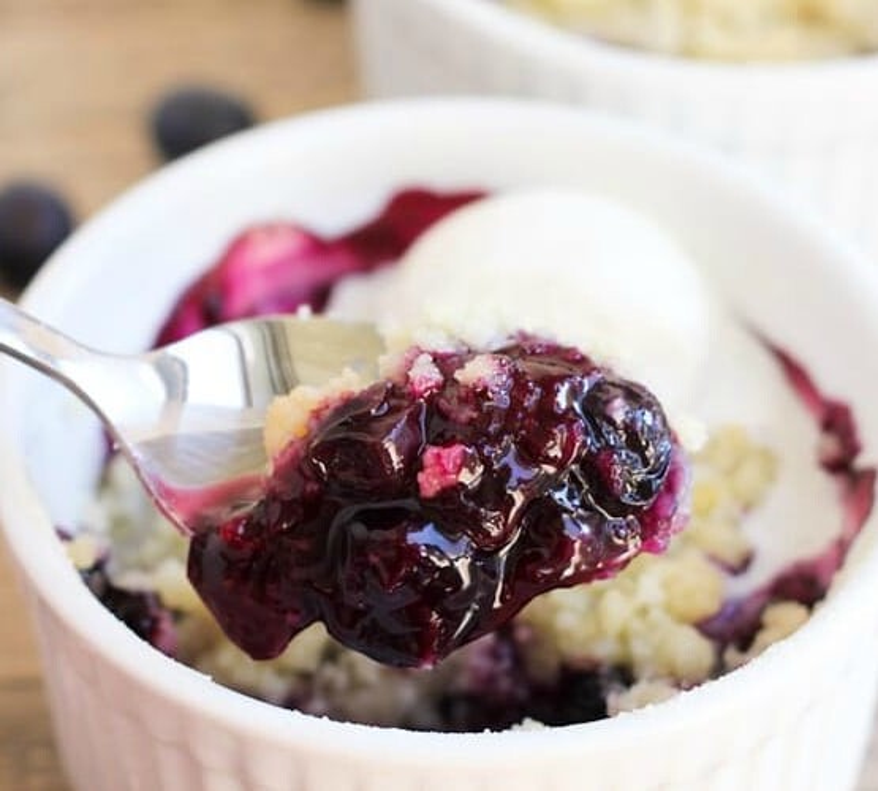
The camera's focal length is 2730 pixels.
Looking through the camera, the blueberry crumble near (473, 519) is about 24.8 cm away.
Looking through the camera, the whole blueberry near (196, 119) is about 39.0 cm away.
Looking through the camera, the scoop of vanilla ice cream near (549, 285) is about 29.9 cm away.
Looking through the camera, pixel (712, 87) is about 32.6 cm away.
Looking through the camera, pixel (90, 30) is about 42.7 cm away.
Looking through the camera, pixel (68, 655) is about 26.0 cm away.
